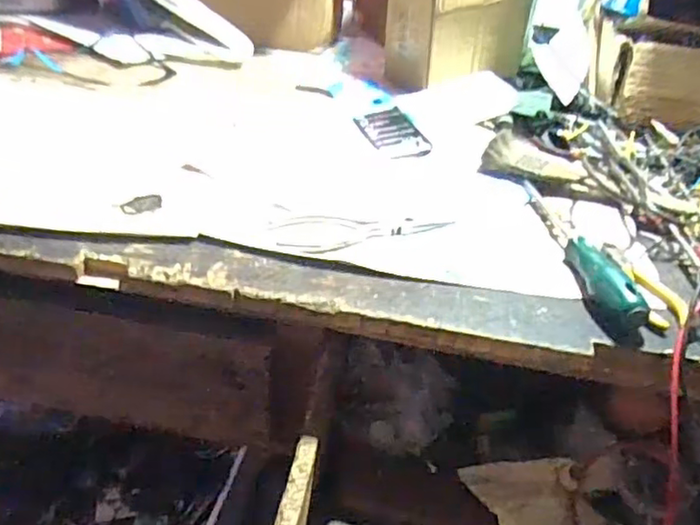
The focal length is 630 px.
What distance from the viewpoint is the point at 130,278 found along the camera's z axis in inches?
17.96

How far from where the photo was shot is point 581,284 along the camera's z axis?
47.3 cm

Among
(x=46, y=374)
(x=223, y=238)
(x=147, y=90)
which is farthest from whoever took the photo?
(x=46, y=374)

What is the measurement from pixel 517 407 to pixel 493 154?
0.769ft

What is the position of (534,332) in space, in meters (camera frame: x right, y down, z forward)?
(0.126, 0.048, 0.431)

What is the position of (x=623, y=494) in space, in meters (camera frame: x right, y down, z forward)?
(0.219, 0.186, 0.508)

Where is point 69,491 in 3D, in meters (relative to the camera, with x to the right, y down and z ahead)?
(-0.383, 0.312, 0.863)

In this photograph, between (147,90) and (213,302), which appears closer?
(213,302)

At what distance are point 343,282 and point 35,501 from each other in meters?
0.659

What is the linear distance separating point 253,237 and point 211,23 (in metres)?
0.402

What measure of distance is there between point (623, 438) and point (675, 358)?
4.91 inches

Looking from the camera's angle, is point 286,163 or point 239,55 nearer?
point 286,163

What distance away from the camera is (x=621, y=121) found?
2.273 feet

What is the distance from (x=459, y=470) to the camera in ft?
1.658

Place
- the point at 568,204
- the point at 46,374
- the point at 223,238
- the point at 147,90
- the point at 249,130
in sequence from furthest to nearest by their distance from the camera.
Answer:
the point at 46,374
the point at 147,90
the point at 249,130
the point at 568,204
the point at 223,238

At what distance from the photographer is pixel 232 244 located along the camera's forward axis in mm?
486

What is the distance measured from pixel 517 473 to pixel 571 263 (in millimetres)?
172

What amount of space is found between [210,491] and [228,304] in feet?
1.527

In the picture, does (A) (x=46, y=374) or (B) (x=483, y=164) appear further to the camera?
(A) (x=46, y=374)

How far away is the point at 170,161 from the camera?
578mm

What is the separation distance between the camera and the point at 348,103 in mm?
706

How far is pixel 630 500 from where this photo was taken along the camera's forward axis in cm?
50.5

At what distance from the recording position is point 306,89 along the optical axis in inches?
29.12
